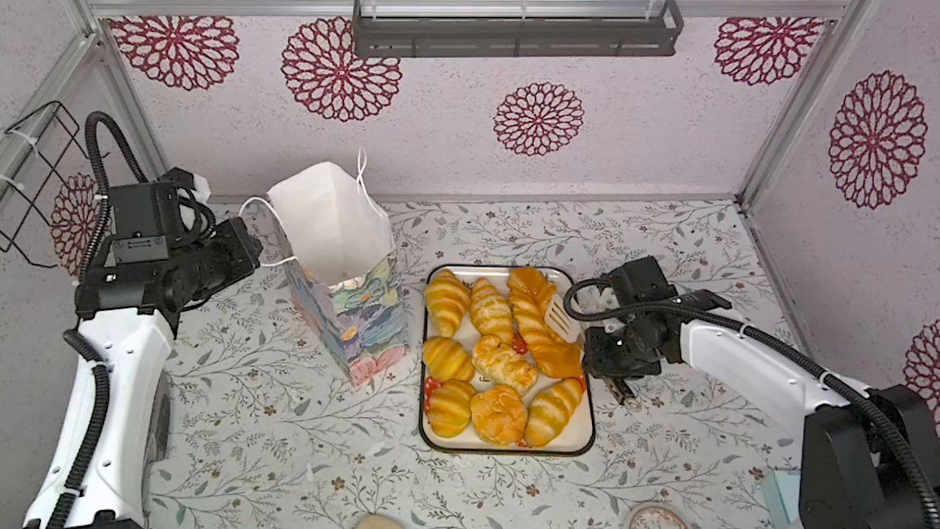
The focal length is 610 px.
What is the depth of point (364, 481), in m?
0.882
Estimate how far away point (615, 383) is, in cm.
84.9
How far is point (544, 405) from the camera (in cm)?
91.7
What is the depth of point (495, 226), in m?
1.201
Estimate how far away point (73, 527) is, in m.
0.404
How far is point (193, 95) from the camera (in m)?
1.087
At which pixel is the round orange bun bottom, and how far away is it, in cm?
(499, 414), 89.2 cm
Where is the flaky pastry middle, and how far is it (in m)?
(502, 364), 0.953 m
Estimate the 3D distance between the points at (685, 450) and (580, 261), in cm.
38.1
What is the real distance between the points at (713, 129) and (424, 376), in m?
0.725
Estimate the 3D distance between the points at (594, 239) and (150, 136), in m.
0.866
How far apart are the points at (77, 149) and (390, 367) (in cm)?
57.0
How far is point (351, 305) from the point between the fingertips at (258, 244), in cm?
14.6
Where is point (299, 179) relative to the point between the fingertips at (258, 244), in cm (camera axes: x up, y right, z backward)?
9.8, 3.0, -10.7
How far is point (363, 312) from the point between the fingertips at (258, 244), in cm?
17.0
